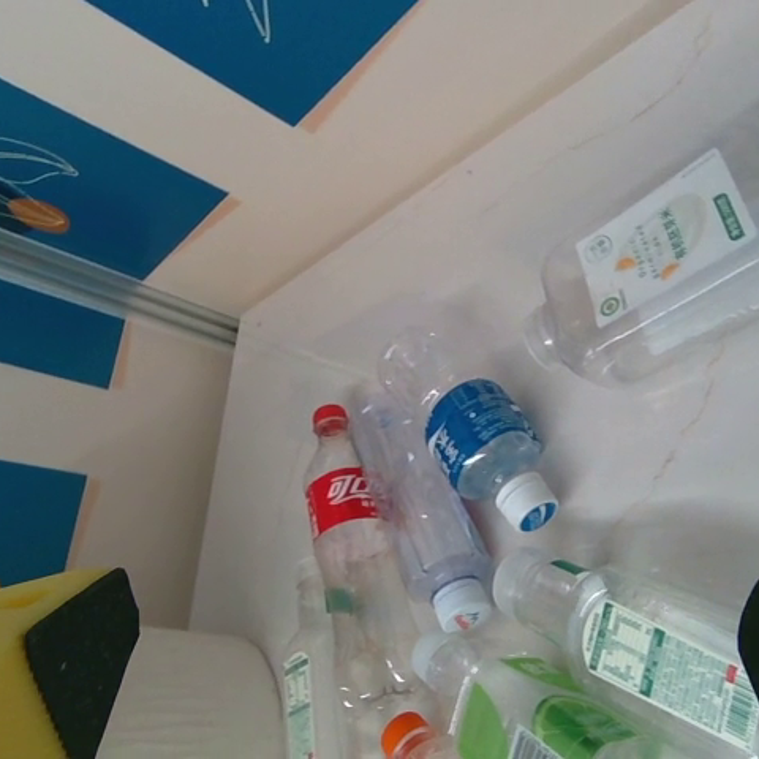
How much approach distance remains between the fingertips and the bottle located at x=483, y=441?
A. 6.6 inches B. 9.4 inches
B
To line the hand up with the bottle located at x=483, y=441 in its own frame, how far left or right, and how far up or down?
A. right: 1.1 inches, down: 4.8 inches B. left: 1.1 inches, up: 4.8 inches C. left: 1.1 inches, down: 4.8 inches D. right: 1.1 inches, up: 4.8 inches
A
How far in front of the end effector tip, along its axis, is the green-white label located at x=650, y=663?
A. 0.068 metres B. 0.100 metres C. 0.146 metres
B
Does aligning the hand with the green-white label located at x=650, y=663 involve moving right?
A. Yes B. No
A
